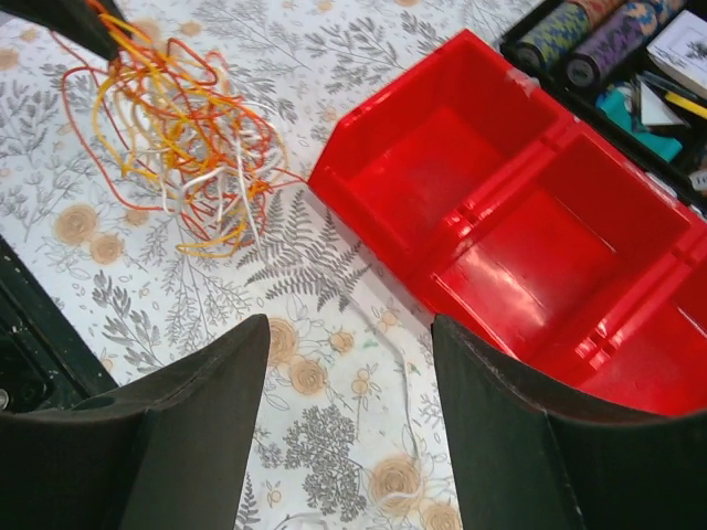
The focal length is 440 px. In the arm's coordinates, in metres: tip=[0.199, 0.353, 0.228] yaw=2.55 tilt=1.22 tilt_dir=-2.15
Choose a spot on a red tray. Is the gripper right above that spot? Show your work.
Red tray: at (566, 284)
Going straight down, the gripper lands at: (358, 382)
Gap right in the image ≈ 0.176 m
Gap up in the image ≈ 0.080 m
Image right, in the arm's axes = (cos(yaw), sin(yaw)) = (cos(2.55), sin(2.55)) = (-0.830, 0.558)
Image up, in the arm's axes = (-sin(yaw), cos(yaw)) = (-0.558, -0.830)
Move = gap right * image right + gap up * image up = 0.176 * (-0.830, 0.558) + 0.080 * (-0.558, -0.830) = (-0.191, 0.032) m
New position = tip + move = (0.199, 0.353) + (-0.191, 0.032) = (0.008, 0.385) m
Length of the move = sqrt((-0.191)^2 + 0.032^2) = 0.194 m
Lined up (within 0.02 m)? 0.194 >= 0.02, so no
